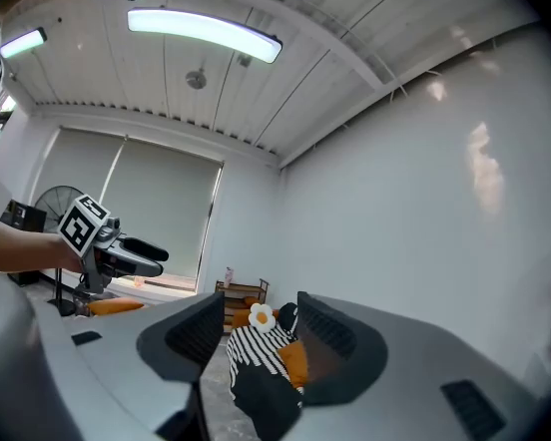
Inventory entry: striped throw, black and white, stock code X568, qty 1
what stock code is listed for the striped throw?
The striped throw's stock code is X568.
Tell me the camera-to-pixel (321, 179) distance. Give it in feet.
5.9
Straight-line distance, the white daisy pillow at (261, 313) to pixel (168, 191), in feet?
6.8
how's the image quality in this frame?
Soft, wide-angle distortion
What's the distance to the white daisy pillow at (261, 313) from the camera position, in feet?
4.8
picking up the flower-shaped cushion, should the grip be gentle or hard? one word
Gentle
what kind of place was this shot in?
It's an indoor room with plain pale walls and a white ribbed ceiling.
